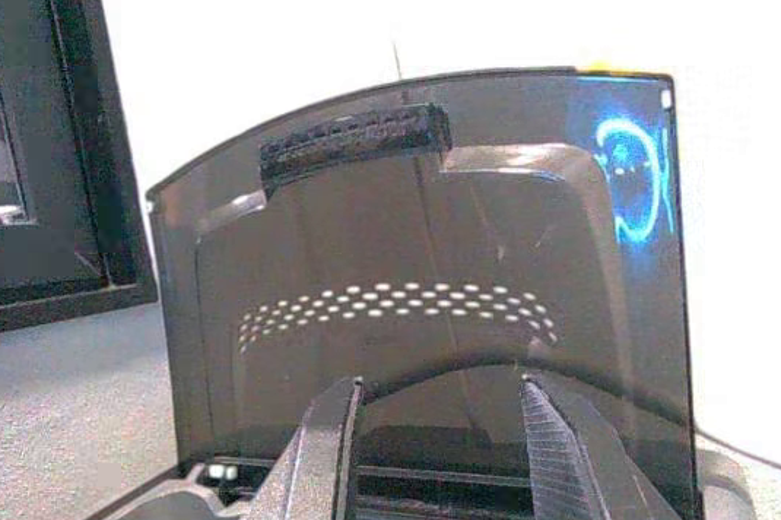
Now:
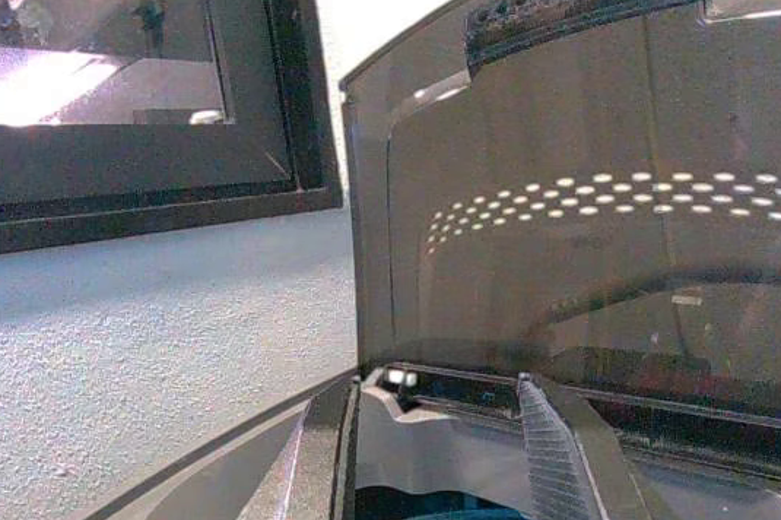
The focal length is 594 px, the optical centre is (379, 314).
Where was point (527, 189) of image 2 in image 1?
[323, 294]
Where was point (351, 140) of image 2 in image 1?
[160, 246]
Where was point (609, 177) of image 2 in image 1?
[388, 286]
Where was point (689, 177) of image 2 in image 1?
[447, 287]
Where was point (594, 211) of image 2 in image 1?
[380, 313]
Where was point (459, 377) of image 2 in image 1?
hidden
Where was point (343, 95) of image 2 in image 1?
[150, 205]
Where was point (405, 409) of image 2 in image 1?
[226, 503]
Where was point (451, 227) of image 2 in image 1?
[260, 327]
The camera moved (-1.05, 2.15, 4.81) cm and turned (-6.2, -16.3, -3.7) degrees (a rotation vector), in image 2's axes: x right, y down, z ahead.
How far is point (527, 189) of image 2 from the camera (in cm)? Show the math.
Same point in image 1: (323, 294)
Lens distortion: small
With the camera's turn undone = (323, 294) rotated by (6.2, 16.3, 3.7) degrees = (497, 230)
Shift in y = 230 − 189 = 41 px
Pixels from centre = 230 − 314 = -84 px
Depth = (focal length × move down − pixels from centre × move ahead) / shift = (594 × 2.15 − (-84) × 4.81) / 41 = (1277.1 − (-404.04)) / 41 = 1681.14 / 41 = 41.0 cm
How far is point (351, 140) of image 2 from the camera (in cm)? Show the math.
Same point in image 1: (160, 246)
Lens distortion: small
With the camera's turn undone = (160, 246) rotated by (6.2, 16.3, 3.7) degrees = (342, 177)
Shift in y = 177 − 140 = 37 px
Pixels from centre = 177 − 314 = -137 px
Depth = (focal length × move down − pixels from centre × move ahead) / shift = (594 × 2.15 − (-137) × 4.81) / 37 = (1277.1 − (-658.97)) / 37 = 1936.07 / 37 = 52.3 cm
